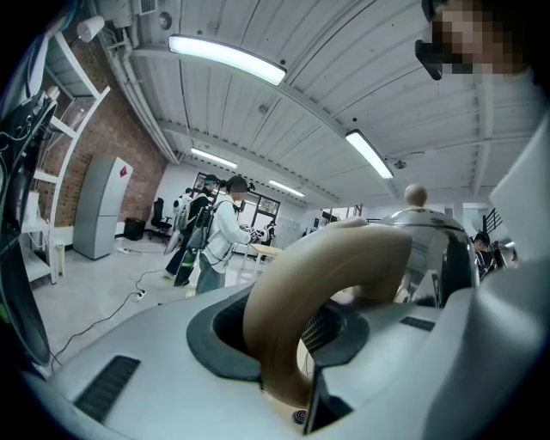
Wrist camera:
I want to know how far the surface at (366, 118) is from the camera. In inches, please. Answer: 49.2 in
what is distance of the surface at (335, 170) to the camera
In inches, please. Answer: 109.4 in
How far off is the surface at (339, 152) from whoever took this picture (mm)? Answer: 2160 mm
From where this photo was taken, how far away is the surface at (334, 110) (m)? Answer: 1.341 m
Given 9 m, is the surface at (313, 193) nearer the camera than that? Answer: Yep
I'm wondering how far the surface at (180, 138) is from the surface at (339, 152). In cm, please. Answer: 398.2 cm
